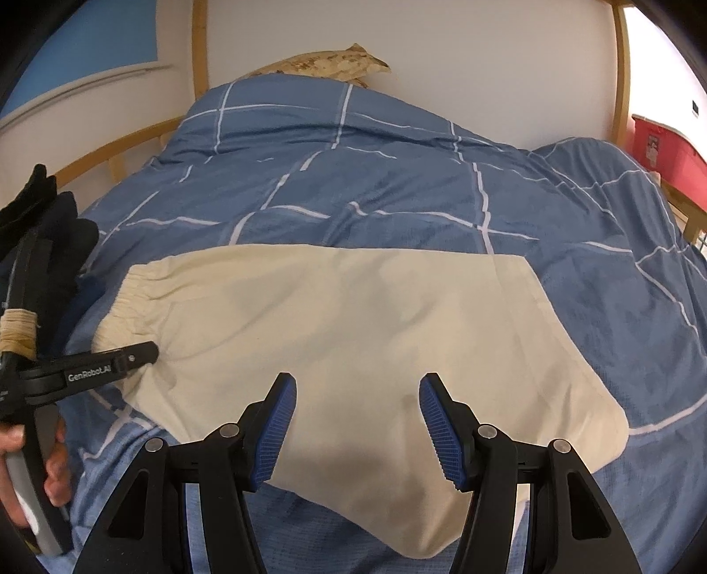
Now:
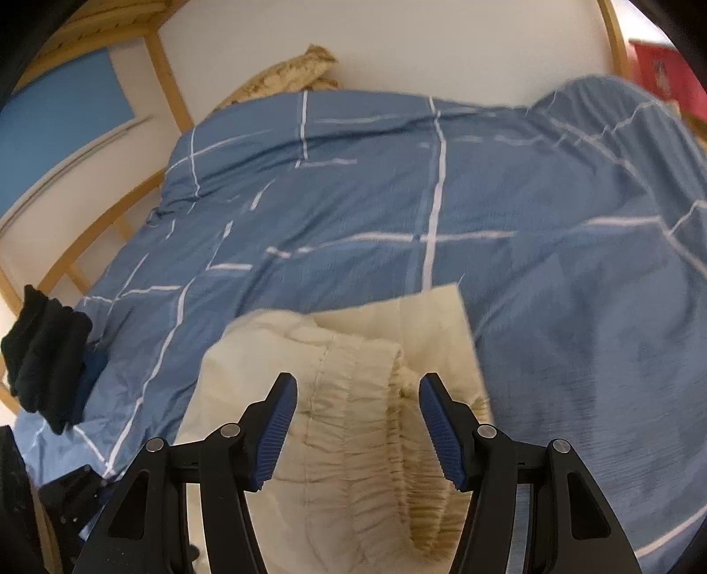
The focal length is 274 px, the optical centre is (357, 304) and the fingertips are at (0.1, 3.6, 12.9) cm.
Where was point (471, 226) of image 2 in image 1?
[509, 228]
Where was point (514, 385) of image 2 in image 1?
[569, 323]
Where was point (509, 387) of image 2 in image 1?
[566, 321]
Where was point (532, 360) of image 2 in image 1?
[573, 310]
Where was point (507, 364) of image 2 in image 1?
[560, 310]
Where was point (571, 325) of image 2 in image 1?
[587, 295]
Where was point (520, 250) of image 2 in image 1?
[546, 250]
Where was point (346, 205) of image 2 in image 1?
[411, 188]
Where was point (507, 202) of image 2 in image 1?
[533, 218]
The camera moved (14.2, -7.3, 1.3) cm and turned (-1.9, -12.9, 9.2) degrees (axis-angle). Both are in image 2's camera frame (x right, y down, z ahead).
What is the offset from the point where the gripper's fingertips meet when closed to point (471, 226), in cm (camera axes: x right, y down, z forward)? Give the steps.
Match in image 1: (509, 228)
Lens distortion: too large to triangulate
Depth ≈ 25.0 cm
Right of the camera ≈ 11.5 cm
Down from the camera ≈ -7.8 cm
Offset = (right, down, depth) − fingertips = (11.5, -7.8, 25.0) − (0.1, 3.6, 12.9) = (11.4, -11.4, 12.1) cm
Between the fingers? no
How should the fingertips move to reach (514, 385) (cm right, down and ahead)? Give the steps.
Match in image 1: (569, 323)
Lens distortion: too large to triangulate
Depth ≈ 13.6 cm
Right of the camera ≈ 9.2 cm
Down from the camera ≈ 4.8 cm
Offset = (right, down, depth) − fingertips = (9.2, 4.8, 13.6) − (0.1, 3.6, 12.9) = (9.1, 1.2, 0.7) cm
Between the fingers? no
